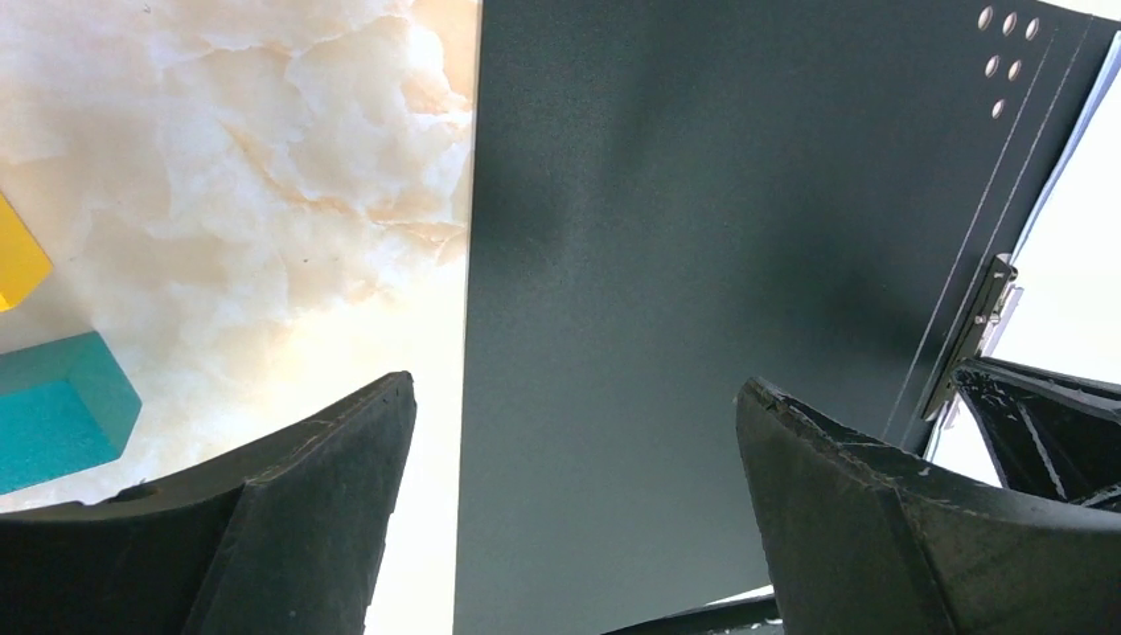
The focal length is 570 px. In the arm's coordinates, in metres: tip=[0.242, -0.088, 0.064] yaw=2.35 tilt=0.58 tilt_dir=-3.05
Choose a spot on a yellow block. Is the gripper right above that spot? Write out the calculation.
Yellow block: at (16, 263)
Where the gripper would land: (510, 315)
Offset right in the picture ≈ -0.116 m
Offset up in the picture ≈ 0.037 m
Picture right, in the arm's axes = (cos(yaw), sin(yaw)) = (cos(2.35), sin(2.35)) = (-0.703, 0.711)
Picture up, in the arm's axes = (-sin(yaw), cos(yaw)) = (-0.711, -0.703)
Move = offset right * picture right + offset up * picture up = -0.116 * (-0.703, 0.711) + 0.037 * (-0.711, -0.703) = (0.055, -0.108) m
New position = tip + move = (0.242, -0.088) + (0.055, -0.108) = (0.297, -0.196) m
Distance to move = sqrt(0.055^2 + (-0.108)^2) = 0.121 m
Lined up (within 0.02 m)? 0.121 >= 0.02, so no
